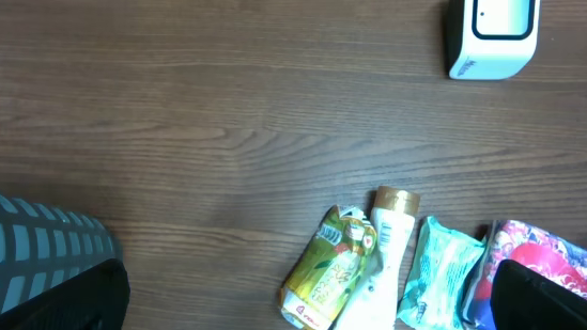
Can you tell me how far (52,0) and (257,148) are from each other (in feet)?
1.175

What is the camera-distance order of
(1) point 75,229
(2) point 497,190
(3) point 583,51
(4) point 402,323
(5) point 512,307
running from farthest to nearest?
1. (3) point 583,51
2. (2) point 497,190
3. (4) point 402,323
4. (1) point 75,229
5. (5) point 512,307

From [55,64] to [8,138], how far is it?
0.110 m

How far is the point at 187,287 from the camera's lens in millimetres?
406

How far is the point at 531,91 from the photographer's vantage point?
17.68 inches

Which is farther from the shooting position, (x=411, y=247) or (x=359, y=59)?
(x=359, y=59)

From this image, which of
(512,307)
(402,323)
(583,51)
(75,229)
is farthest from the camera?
(583,51)

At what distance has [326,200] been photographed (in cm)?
42.4

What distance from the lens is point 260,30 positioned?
469 millimetres

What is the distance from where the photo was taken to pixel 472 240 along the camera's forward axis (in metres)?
0.379

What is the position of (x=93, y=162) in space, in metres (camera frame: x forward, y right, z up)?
(0.436, -0.248, 0.003)

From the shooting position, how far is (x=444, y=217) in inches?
16.46

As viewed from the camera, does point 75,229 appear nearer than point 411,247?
Yes

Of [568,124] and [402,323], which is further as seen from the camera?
[568,124]

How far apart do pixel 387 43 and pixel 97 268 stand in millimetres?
459

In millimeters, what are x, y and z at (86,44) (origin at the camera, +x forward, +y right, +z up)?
(468, -279, 163)

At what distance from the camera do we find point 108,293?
0.287ft

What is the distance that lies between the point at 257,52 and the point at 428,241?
319mm

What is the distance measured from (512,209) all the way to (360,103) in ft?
0.755

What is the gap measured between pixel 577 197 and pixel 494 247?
0.165 m

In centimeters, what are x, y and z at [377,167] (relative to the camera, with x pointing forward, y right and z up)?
(43.2, 10.6, -0.2)

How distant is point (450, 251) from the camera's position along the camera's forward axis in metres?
0.376

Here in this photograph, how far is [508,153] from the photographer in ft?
1.421
